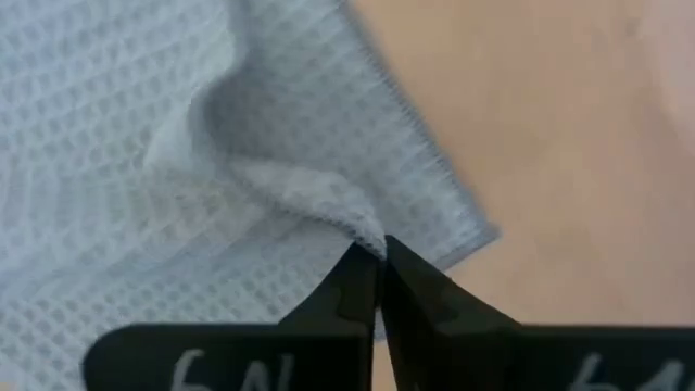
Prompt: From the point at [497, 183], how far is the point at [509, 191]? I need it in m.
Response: 0.006 m

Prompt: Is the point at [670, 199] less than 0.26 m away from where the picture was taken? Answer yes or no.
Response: yes

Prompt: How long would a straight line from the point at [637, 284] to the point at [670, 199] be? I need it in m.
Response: 0.039 m

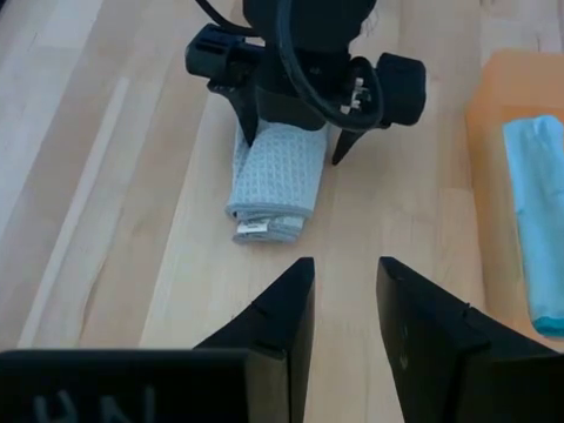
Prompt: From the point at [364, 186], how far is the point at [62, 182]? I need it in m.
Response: 0.282 m

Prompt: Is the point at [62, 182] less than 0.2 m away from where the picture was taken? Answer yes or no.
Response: no

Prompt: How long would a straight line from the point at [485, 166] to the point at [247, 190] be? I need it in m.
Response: 0.222 m

